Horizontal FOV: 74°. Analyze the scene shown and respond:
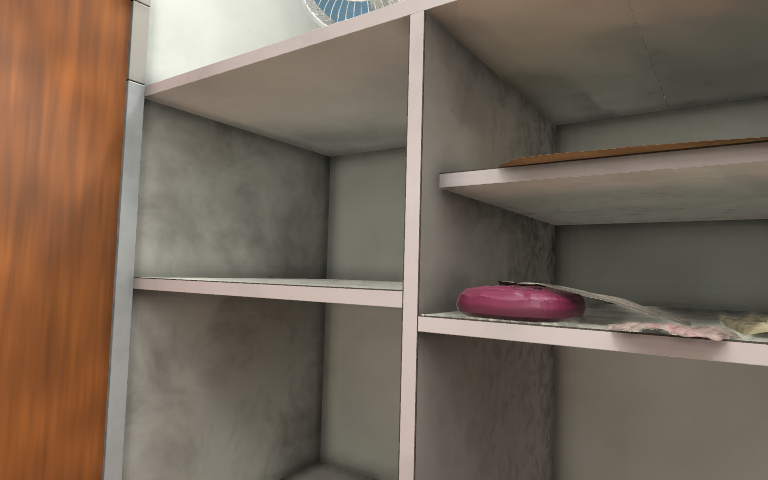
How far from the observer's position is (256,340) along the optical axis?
1018mm

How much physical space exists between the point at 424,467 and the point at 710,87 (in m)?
0.64

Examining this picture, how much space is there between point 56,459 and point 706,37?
98.6 cm

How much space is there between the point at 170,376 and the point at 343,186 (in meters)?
0.55

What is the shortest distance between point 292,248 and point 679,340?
83.8 centimetres

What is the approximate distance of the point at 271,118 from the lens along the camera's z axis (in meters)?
0.92

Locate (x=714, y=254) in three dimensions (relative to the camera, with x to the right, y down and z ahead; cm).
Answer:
(49.7, 2.2, 76.8)

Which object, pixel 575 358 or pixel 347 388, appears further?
pixel 347 388

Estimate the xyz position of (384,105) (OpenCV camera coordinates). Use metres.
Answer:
(0.001, -0.219, 0.833)

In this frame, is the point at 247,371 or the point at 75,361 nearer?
the point at 75,361

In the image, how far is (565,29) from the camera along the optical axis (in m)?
0.56

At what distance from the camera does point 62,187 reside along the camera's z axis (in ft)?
2.38

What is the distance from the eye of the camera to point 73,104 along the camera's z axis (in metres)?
0.74

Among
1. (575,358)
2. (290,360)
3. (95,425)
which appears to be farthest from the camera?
(290,360)

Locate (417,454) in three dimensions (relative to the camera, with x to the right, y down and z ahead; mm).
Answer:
(33, 212, 505)

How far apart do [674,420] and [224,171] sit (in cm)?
86.6

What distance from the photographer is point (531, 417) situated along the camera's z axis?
2.581ft

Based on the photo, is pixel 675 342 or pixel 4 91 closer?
pixel 675 342

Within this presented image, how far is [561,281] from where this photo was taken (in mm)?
892

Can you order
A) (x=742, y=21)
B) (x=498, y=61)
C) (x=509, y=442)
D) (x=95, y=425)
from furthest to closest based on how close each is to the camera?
(x=95, y=425) > (x=509, y=442) > (x=498, y=61) > (x=742, y=21)

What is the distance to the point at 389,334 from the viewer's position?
1086 millimetres

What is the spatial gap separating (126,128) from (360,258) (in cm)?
53.7

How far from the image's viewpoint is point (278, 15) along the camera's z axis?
1087 mm
